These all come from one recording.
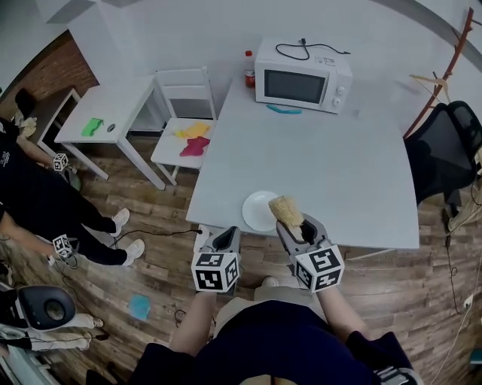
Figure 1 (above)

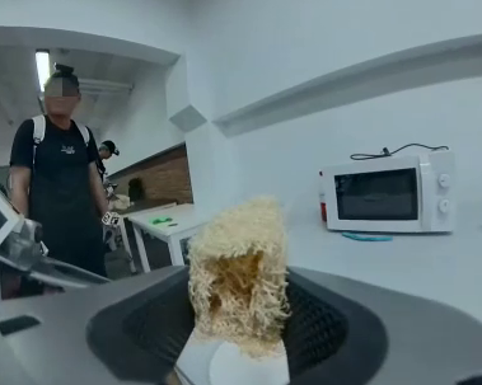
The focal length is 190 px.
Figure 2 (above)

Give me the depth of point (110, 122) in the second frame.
Roughly 382.6 centimetres
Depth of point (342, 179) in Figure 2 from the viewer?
Roughly 62.4 centimetres
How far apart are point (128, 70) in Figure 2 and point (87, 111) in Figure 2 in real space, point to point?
Roughly 204.4 centimetres
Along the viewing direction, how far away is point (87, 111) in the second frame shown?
Roughly 369.0 centimetres
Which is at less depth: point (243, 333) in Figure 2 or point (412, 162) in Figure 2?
Point (243, 333) in Figure 2
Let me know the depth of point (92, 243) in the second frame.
Roughly 84.0 centimetres
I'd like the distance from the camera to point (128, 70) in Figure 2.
Roughly 271.4 centimetres
